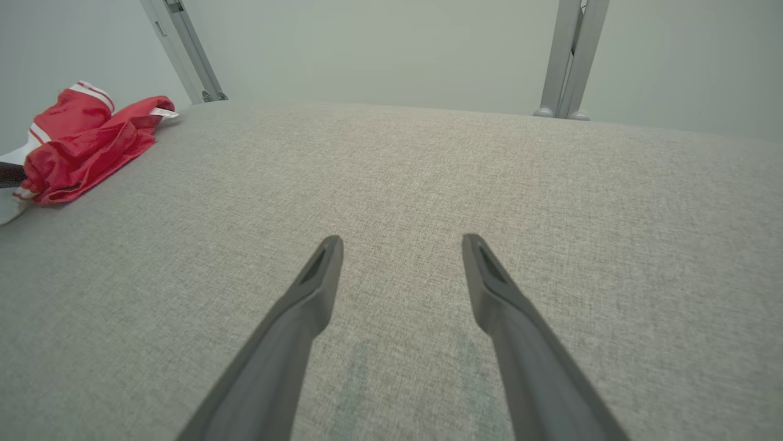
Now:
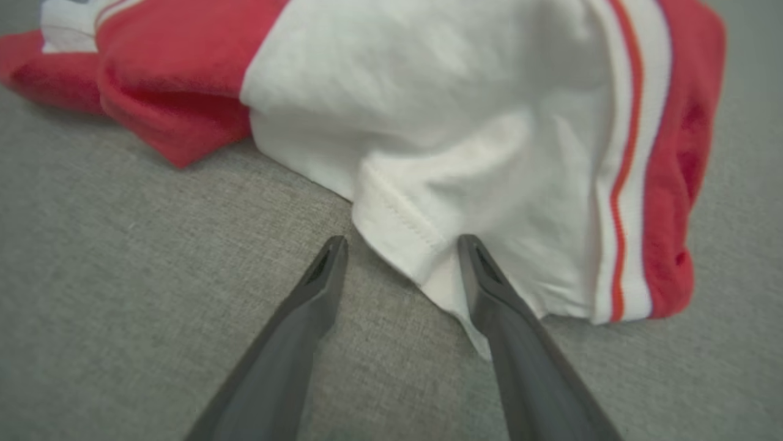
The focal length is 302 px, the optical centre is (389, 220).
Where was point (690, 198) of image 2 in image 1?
moved
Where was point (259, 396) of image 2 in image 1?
on the gripper
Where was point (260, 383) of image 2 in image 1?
on the gripper
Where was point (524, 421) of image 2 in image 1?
on the gripper
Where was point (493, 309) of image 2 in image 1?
on the gripper
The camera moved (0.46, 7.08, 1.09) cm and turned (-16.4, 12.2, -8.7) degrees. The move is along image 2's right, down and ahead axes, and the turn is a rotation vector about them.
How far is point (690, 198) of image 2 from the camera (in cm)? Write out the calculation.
Match in image 1: it moved, so can't triangulate
Estimated depth ≈ 8.5 cm
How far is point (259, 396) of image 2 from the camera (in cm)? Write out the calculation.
Match in image 1: it moves with the camera, so can't triangulate
Estimated depth ≈ 5.9 cm
